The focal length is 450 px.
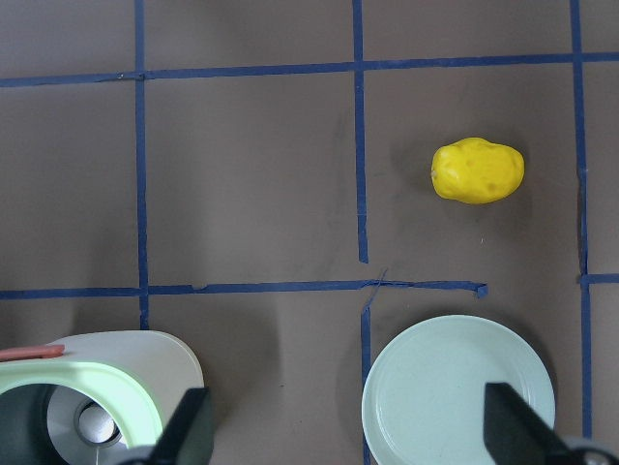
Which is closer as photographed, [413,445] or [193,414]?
[193,414]

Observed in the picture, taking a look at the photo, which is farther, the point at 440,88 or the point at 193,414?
the point at 440,88

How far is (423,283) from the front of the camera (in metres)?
0.488

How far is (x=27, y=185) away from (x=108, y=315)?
17.2 centimetres

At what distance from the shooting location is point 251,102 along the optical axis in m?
0.493

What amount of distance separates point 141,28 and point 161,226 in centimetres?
22.1

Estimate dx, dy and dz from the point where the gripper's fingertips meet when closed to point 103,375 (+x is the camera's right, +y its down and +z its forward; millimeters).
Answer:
(-170, 49, 175)

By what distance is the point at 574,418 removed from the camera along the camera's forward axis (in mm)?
483

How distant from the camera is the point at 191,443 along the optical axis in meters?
0.120

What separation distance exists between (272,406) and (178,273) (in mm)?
180

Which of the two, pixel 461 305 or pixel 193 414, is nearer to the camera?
pixel 193 414

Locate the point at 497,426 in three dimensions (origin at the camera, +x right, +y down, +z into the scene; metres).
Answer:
(0.056, 0.060, 0.136)

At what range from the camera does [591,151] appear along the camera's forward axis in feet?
1.582

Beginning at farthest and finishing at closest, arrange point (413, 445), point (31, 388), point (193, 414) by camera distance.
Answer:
point (413, 445) → point (31, 388) → point (193, 414)

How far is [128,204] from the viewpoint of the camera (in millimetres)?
498

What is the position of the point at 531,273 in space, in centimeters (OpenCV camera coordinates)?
(23.4, 4.8, 48.4)

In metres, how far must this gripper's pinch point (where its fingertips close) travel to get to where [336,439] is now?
0.374

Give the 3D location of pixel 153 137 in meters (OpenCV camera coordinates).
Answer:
(-0.180, -0.103, 0.497)

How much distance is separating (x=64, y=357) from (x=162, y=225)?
17.9 cm

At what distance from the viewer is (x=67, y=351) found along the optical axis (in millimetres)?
382

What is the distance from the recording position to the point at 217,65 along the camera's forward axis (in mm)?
494

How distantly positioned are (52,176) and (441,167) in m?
0.424

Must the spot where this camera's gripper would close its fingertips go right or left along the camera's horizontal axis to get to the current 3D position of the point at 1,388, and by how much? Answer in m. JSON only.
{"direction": "left", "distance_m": 0.244}

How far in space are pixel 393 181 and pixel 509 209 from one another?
12.9 centimetres

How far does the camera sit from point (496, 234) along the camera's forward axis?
485mm

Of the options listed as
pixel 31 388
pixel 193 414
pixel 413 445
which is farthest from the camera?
pixel 413 445

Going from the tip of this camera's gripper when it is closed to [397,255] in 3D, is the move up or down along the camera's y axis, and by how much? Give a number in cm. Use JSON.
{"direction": "up", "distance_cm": 3.2}
